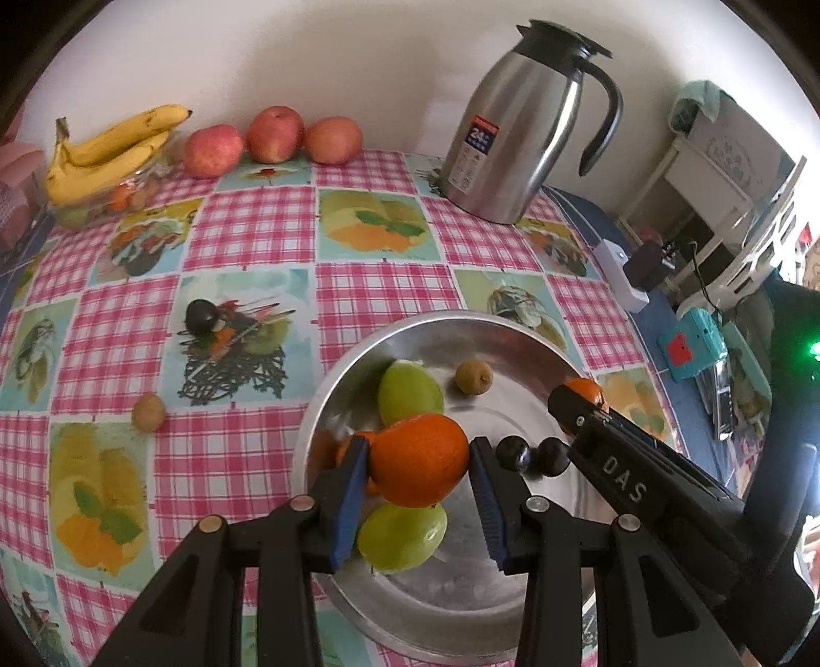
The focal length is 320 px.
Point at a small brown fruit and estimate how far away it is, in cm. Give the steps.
Position in the image: (474, 376)
Endpoints: (456, 383), (492, 372)
Size in the image = √((492 − 456)² + (383 − 372)²) = 38 px
True size ≈ 2.6 cm
Distance from the camera = focal length × true size ÷ size in the image = 320 × 2.6 ÷ 38 = 21.9 cm
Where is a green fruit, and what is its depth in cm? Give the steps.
Position in the image: (408, 390)
Endpoints: (377, 397), (436, 382)
Size in the image = √((436 − 377)² + (397 − 382)²) = 61 px
True size ≈ 3.7 cm
Distance from the camera = focal length × true size ÷ size in the image = 320 × 3.7 ÷ 61 = 19.4 cm
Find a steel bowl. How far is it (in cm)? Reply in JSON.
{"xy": [454, 610], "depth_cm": 14.9}
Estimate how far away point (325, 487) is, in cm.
8.6
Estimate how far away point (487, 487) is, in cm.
9.1
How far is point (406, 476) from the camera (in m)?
0.104
